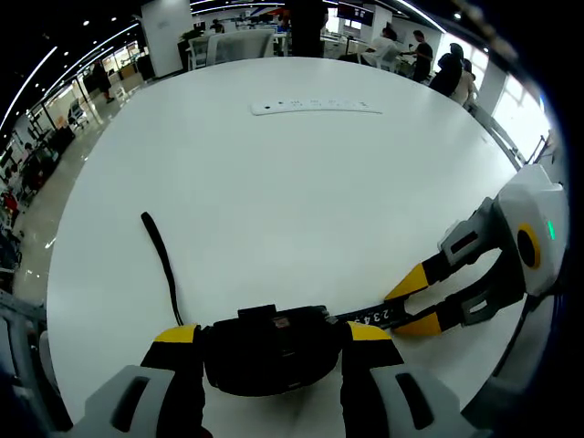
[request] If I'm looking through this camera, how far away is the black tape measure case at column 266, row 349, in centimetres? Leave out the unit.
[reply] 8.0
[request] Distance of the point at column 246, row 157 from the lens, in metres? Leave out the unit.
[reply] 0.243
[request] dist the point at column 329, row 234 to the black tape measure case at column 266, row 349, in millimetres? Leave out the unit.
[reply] 138
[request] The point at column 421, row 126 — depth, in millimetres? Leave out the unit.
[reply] 334
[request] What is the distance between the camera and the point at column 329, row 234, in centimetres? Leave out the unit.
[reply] 19.3
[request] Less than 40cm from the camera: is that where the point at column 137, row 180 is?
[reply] Yes.
